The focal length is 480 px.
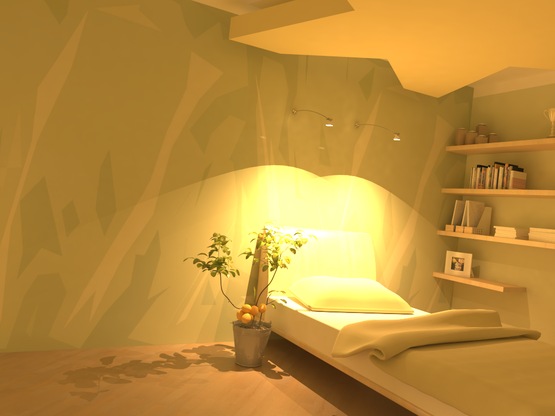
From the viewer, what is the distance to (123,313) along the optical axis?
3206mm

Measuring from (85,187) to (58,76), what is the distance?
0.69 meters

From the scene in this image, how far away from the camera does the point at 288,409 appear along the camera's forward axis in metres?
2.48

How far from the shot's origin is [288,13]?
2964 mm

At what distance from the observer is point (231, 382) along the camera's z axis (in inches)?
109

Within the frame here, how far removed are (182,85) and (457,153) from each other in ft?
9.03

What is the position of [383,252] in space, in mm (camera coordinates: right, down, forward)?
(941, 392, 4267)

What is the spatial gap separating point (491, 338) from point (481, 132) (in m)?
2.41

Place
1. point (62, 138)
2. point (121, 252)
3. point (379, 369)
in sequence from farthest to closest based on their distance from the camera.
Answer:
point (121, 252) → point (62, 138) → point (379, 369)

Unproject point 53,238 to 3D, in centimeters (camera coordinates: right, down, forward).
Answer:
(-139, 19, 298)

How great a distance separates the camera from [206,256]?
3.47 metres

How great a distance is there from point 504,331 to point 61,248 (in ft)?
8.79

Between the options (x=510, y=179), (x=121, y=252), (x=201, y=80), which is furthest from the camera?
(x=510, y=179)

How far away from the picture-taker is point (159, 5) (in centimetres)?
322

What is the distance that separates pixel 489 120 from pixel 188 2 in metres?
2.94

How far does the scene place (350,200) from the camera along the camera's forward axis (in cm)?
406

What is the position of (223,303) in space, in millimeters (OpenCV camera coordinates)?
(-398, 703, 3550)

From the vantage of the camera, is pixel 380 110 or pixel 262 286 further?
pixel 380 110

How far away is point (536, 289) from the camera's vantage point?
13.1 ft

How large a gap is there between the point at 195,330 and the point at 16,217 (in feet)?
4.61

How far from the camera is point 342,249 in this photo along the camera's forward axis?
153 inches

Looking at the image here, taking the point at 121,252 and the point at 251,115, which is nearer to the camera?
the point at 121,252
